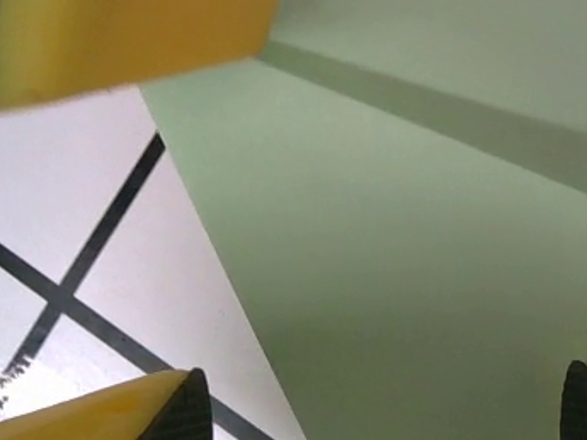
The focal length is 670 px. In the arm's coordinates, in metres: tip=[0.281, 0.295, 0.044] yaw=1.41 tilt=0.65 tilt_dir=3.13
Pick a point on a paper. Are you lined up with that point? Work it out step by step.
Paper: pixel (424, 284)
Going straight down, the gripper lands at: (406, 371)
Error right in the image ≈ 0.004 m
Error up in the image ≈ 0.016 m
Image right, in the arm's axes = (cos(yaw), sin(yaw)) = (cos(1.41), sin(1.41)) = (0.160, 0.987)
Image up, in the arm's axes = (-sin(yaw), cos(yaw)) = (-0.987, 0.160)
Move = error right × image right + error up × image up = 0.004 × (0.160, 0.987) + 0.016 × (-0.987, 0.160) = (-0.015, 0.007) m
New position = tip + move = (0.281, 0.295) + (-0.015, 0.007) = (0.266, 0.302) m
Length of the move = √((-0.015)² + 0.007²) = 0.017 m
Lined up (within 0.02 m)? 0.017 < 0.02, so yes
